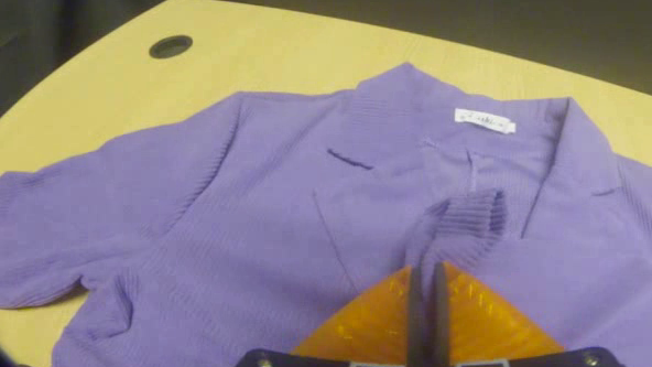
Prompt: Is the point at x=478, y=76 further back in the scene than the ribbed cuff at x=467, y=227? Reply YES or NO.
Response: YES

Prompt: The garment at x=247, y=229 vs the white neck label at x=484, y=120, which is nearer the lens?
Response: garment

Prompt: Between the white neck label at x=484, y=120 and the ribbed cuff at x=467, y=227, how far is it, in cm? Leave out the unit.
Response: 13.2

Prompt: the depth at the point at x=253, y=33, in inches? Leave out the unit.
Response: 14.4

